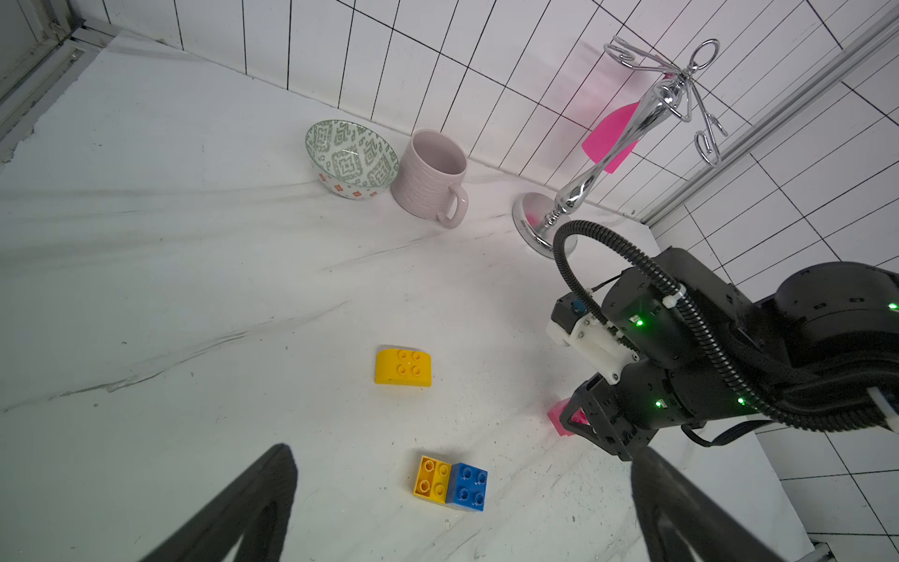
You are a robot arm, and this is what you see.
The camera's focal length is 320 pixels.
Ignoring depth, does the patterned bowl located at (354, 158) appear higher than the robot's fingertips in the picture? yes
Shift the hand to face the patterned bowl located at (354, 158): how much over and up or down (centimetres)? left 15.6cm, up 3.3cm
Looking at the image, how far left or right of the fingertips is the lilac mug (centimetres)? left 5.4cm
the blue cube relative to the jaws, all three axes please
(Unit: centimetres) right 0.1cm, down 20.3cm, forward 11.8cm
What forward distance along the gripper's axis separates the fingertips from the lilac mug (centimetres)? roughly 39.1cm
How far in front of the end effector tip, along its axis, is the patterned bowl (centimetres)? roughly 40.7cm
